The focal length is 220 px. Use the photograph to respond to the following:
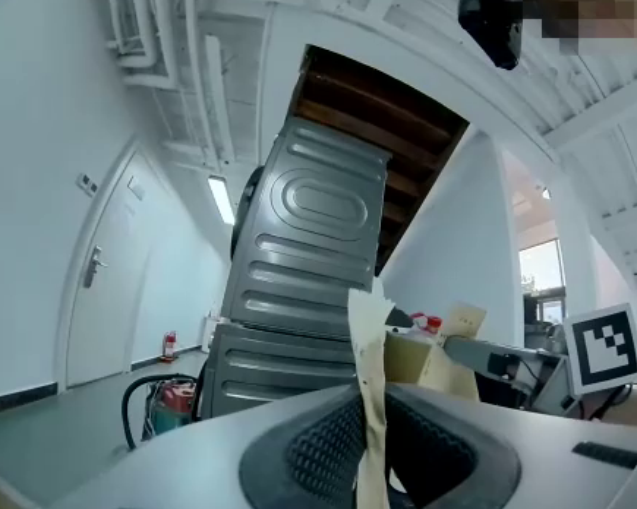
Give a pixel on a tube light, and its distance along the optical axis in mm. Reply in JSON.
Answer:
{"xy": [218, 198], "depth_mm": 2846}

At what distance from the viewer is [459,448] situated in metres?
0.047

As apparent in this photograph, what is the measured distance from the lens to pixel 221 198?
2843mm

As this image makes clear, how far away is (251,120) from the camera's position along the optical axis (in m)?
1.982

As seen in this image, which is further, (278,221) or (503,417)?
(278,221)

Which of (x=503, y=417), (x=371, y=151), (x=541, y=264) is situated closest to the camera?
(x=503, y=417)

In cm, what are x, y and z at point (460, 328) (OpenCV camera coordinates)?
(15.9, 8.4, 20.7)

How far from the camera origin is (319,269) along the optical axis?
0.739 meters

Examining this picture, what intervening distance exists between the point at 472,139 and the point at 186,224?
142.69 inches

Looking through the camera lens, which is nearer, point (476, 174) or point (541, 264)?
point (476, 174)

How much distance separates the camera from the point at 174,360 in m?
3.002

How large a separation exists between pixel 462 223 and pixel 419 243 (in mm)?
549

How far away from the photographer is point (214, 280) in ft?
13.984

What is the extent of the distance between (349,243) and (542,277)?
401.9 cm

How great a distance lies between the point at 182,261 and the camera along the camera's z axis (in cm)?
325.0

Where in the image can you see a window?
(539, 268)

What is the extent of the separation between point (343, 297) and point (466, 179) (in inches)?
59.01

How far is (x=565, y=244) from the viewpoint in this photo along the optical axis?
1103mm

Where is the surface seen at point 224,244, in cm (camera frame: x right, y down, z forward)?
(-179.5, -19.7, 425.3)
